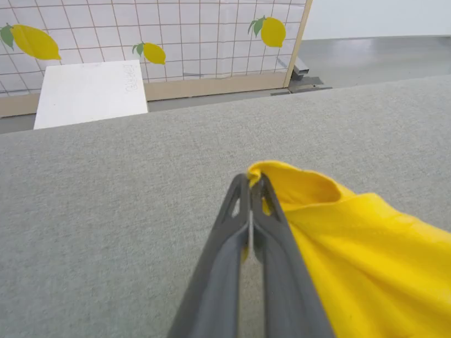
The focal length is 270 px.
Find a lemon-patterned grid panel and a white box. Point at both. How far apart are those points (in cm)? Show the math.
Lemon-patterned grid panel: at (110, 12), depth ≈ 59.4 cm
White box: at (91, 92), depth ≈ 60.5 cm
Gap in the image plane ≈ 18.5 cm
Depth gap = 60.5 - 59.4 = 1.1 cm
Total distance = √(gap in the image plane² + depth gap²) = √(18.5² + 1.1²) = 18.5 cm
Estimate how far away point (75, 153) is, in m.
0.234
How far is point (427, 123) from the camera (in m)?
0.319
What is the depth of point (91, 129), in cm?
25.9
